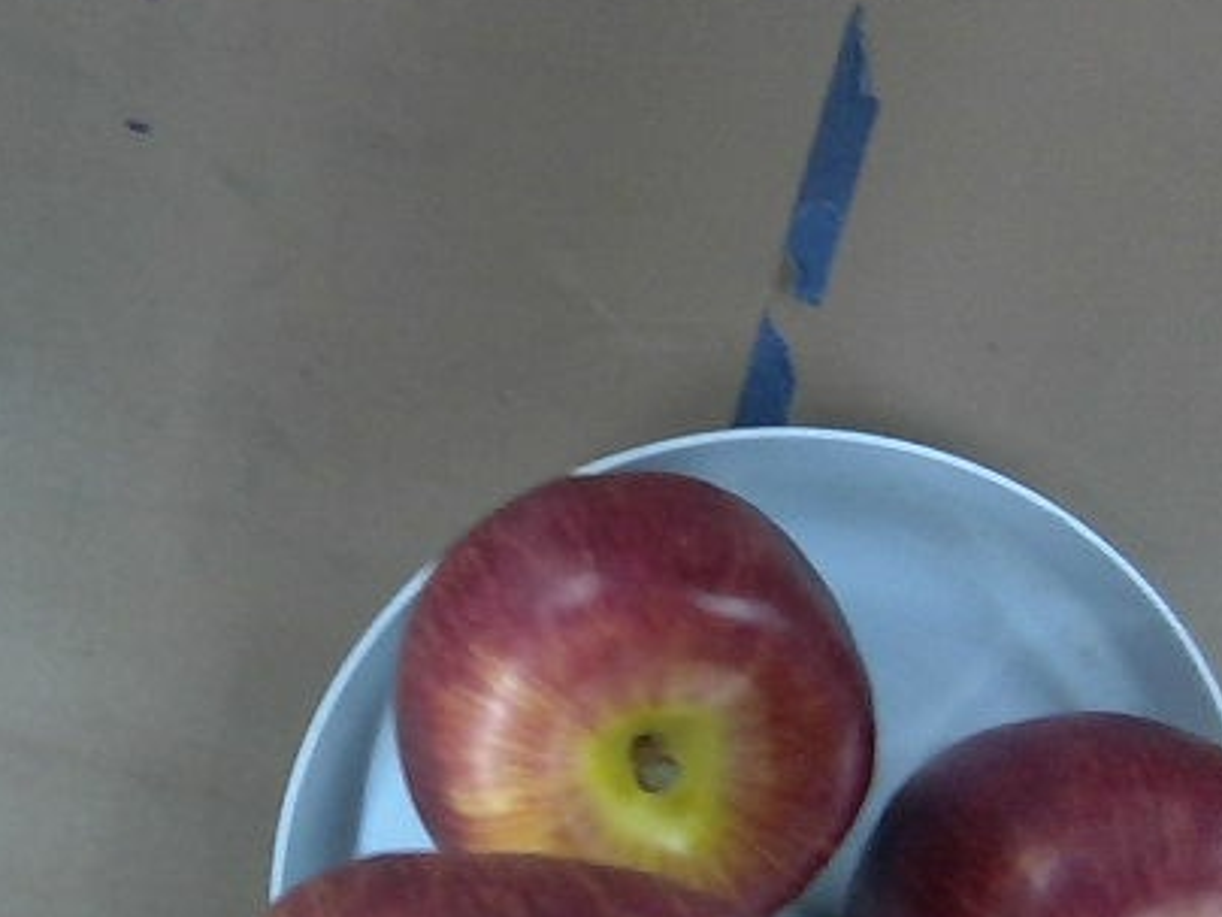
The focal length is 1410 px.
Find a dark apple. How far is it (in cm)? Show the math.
Location: (633, 688)
Edge pixels: (408, 632), (872, 721)
Apparent span = √((872 - 408)² + (721 - 632)²) = 472 px
True span ≈ 7.1 cm
Depth = focal length × true span / apparent span = 1410 × 7.1 / 472 = 21.2 cm
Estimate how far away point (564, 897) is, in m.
0.133
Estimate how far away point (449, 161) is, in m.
0.261
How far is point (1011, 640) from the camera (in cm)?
26.9
